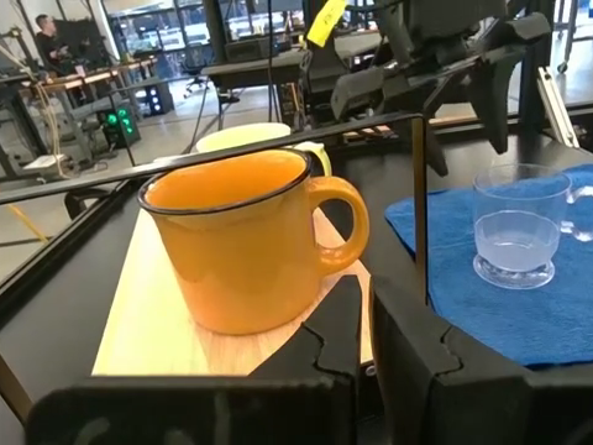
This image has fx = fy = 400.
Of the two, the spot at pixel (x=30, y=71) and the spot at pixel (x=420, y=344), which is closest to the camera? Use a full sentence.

Looking at the spot at pixel (x=30, y=71) and the spot at pixel (x=420, y=344), what sits nearer the lens is the spot at pixel (x=420, y=344).

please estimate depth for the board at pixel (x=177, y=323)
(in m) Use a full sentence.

The z-distance from the camera to the board at pixel (x=177, y=323) is 0.283 metres.

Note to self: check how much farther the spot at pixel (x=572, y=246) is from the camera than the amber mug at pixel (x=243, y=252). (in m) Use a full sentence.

Along the optical axis, the spot at pixel (x=572, y=246) is offset behind the amber mug at pixel (x=243, y=252) by 0.115 metres.

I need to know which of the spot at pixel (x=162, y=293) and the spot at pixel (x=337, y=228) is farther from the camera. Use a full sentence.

Between the spot at pixel (x=162, y=293) and the spot at pixel (x=337, y=228), the more distant from the lens is the spot at pixel (x=337, y=228).

